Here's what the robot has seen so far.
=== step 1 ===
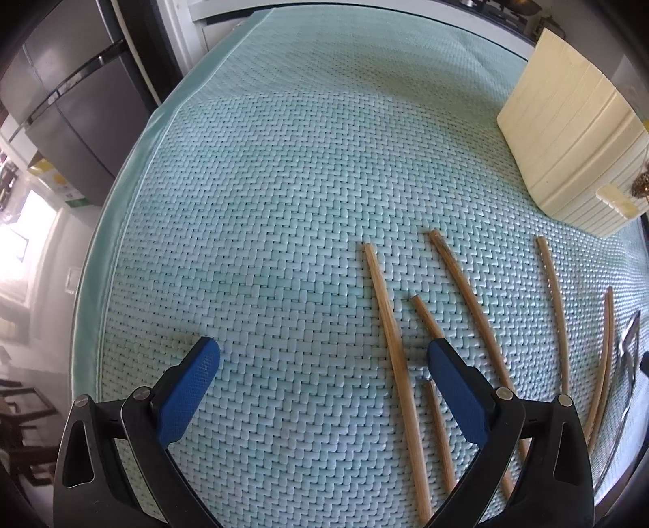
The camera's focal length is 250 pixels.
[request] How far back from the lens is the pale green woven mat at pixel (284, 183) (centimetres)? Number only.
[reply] 13.6
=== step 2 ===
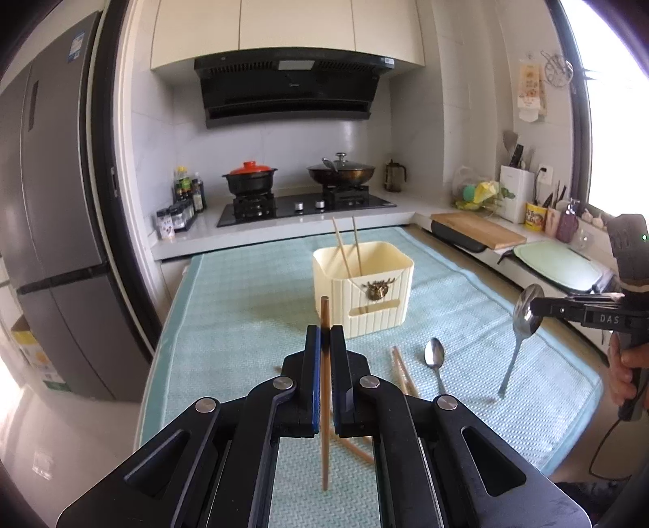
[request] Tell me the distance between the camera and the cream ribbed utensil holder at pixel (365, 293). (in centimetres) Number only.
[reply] 40.0
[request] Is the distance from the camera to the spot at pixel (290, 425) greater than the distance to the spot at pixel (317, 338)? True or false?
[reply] False.
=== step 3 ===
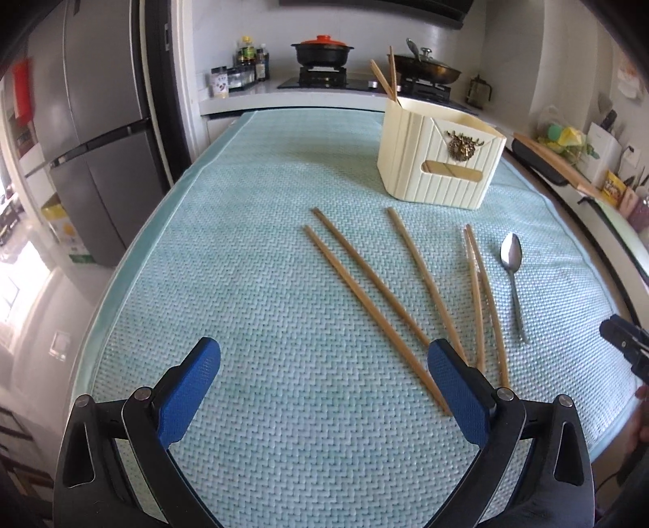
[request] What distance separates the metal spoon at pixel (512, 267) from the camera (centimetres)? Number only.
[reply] 24.6
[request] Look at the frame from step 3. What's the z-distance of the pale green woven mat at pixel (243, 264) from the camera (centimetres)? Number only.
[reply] 24.1
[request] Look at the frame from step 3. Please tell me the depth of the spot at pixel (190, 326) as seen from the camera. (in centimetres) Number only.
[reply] 19.2
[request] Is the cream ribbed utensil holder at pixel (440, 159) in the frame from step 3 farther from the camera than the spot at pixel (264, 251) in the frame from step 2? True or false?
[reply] False.
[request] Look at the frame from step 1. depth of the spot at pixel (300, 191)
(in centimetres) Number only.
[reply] 13.5
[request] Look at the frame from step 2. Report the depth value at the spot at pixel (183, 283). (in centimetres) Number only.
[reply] 63.4
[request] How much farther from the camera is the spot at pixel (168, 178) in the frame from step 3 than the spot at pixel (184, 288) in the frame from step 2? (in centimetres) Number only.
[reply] 14.2
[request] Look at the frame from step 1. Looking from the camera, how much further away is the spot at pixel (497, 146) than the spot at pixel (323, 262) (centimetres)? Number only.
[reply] 3.3
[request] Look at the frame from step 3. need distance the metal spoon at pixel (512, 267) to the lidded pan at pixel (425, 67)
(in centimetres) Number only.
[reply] 86.4
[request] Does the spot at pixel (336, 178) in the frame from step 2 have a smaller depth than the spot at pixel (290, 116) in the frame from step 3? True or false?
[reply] False.
